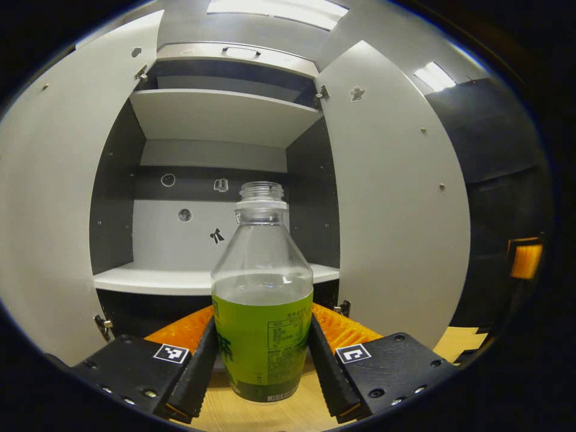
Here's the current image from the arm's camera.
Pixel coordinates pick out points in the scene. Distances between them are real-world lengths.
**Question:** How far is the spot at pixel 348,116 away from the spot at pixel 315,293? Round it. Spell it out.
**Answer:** forty-six centimetres

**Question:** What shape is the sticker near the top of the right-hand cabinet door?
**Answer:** Roughly star- or flower-shaped

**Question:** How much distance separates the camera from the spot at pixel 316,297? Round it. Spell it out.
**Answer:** forty-three centimetres

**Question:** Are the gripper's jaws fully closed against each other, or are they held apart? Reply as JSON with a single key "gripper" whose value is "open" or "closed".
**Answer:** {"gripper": "open"}

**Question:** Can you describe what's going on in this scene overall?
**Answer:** A fisheye view shows a clear plastic bottle with a green label between the two jaws of a gripper, above a light wood surface. Behind it stands a cabinet with its white doors wide open, showing white shelves, a dark interior and a few small stickers on the back. Bright lights shine from the ceiling above.

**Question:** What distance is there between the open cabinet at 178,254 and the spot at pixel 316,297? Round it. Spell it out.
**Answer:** thirty-nine centimetres

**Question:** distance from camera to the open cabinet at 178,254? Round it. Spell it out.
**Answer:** forty-five centimetres

